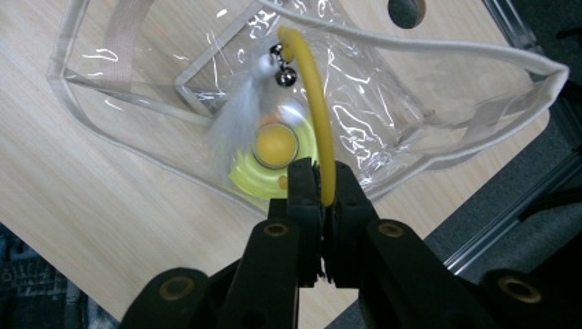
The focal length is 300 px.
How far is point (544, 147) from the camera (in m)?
1.14
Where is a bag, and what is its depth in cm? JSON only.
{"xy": [154, 59], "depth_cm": 32.5}
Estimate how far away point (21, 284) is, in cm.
35.1
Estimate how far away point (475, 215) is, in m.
1.14
